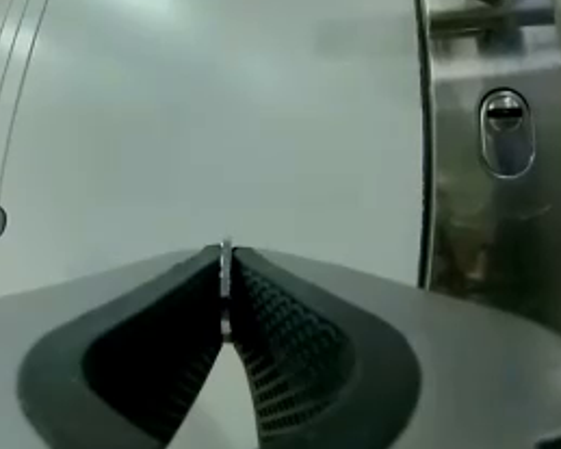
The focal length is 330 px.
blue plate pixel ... not in frame
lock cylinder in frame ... yes
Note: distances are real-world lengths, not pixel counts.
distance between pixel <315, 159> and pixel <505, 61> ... 0.109 m
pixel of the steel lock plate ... <486, 222>
